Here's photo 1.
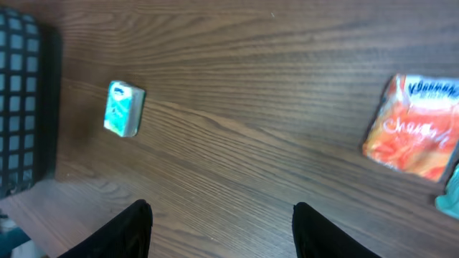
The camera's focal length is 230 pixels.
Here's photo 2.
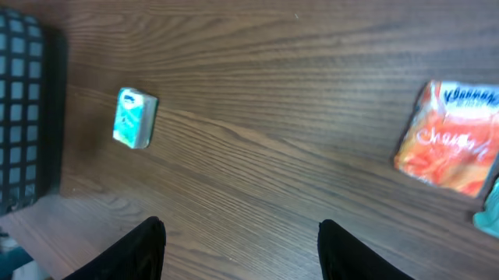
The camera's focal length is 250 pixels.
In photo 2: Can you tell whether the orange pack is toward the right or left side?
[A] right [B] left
A

